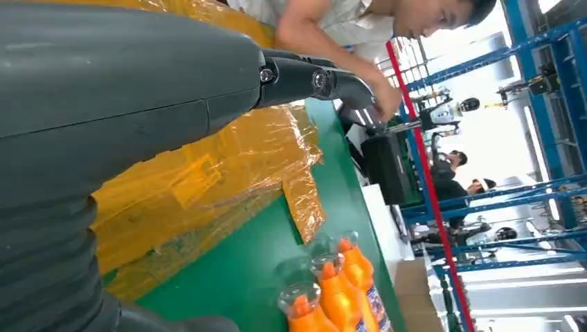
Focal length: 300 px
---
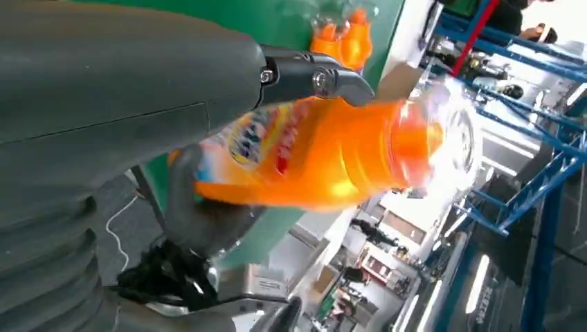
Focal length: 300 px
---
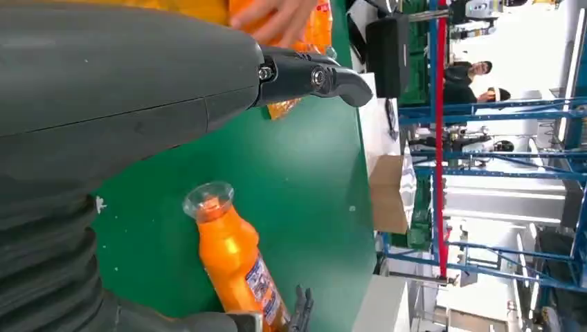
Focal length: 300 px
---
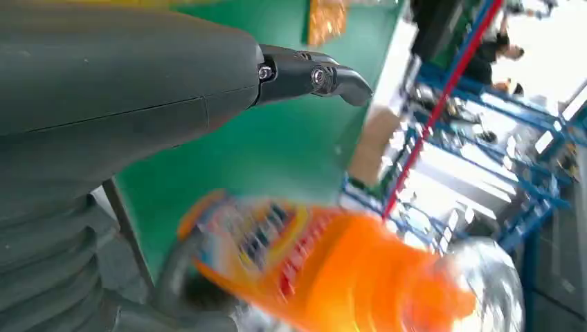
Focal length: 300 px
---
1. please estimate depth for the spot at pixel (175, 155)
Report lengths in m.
0.363 metres.
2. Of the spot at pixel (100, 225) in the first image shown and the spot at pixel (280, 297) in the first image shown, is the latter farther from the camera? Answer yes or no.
Yes.
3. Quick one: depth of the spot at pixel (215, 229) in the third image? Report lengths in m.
0.348 metres.
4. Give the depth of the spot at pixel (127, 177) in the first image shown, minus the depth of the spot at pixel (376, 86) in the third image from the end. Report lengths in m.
-0.560 metres.
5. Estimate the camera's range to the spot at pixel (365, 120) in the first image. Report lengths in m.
0.821 metres.
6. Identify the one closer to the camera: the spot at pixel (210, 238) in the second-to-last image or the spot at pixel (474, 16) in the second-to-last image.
The spot at pixel (210, 238) in the second-to-last image.
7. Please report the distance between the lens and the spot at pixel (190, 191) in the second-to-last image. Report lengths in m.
0.364 metres.
